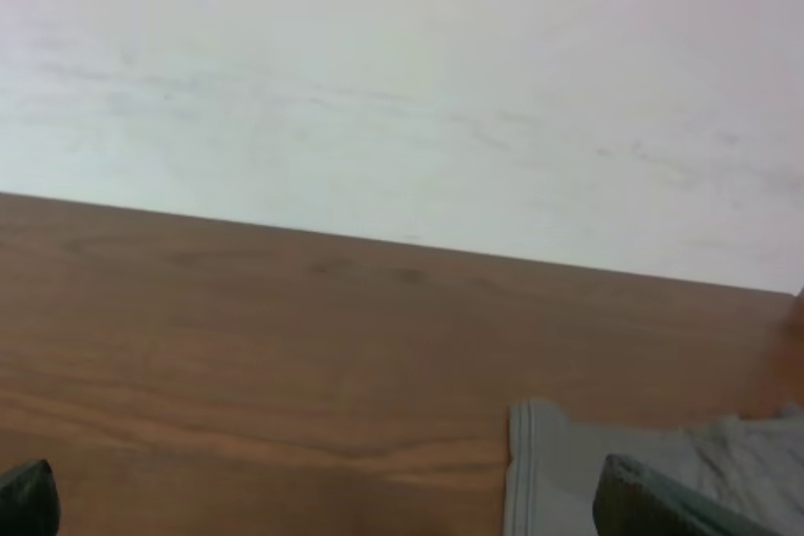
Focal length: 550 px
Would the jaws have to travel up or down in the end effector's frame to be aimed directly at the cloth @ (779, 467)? down
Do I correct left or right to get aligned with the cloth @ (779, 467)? right
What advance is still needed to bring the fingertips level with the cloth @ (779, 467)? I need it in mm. 169 millimeters
